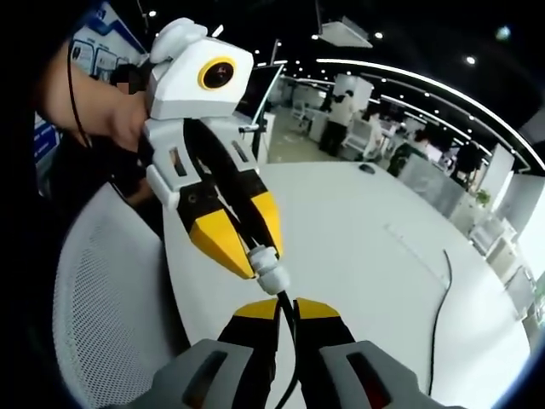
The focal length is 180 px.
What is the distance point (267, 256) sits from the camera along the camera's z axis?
11.2cm

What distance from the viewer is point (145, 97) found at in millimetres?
92

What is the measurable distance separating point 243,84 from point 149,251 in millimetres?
320

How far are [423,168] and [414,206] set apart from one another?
0.373 metres

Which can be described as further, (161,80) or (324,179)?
(324,179)

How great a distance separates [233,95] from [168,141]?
64 millimetres

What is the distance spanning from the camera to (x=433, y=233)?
544 millimetres

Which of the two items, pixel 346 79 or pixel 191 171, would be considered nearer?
pixel 191 171

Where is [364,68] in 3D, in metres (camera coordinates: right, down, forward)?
(2.264, -3.861, 3.283)

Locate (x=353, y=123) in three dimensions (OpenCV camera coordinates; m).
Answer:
(1.226, -1.480, 2.583)

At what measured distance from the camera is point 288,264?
0.336 metres

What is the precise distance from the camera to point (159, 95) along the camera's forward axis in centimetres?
8.0

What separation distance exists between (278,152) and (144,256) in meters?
2.928

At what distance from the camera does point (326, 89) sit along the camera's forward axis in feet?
14.061

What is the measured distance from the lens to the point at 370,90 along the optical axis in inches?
152.05

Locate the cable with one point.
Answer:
(292, 327)

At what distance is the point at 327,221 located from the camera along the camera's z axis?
0.470 meters
